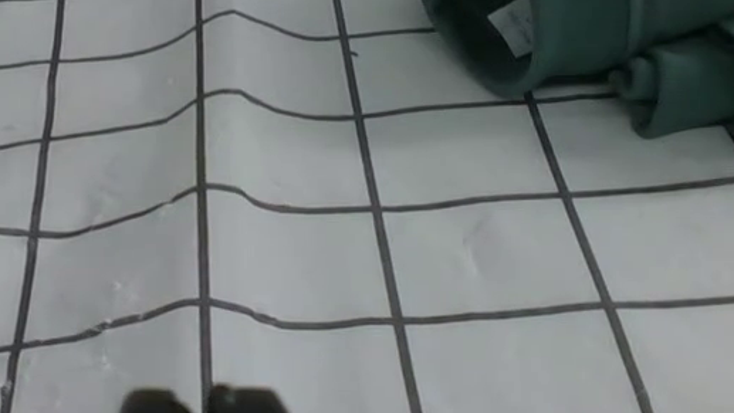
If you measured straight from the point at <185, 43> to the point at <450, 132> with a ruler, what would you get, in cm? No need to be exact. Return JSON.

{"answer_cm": 9}

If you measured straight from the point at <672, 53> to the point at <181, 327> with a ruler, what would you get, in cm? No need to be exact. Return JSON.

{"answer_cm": 15}

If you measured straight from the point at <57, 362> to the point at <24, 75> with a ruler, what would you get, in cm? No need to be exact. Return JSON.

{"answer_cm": 12}

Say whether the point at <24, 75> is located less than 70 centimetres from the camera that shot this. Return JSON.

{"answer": true}

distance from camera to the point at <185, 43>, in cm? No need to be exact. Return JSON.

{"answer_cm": 38}

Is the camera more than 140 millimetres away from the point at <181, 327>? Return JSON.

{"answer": true}

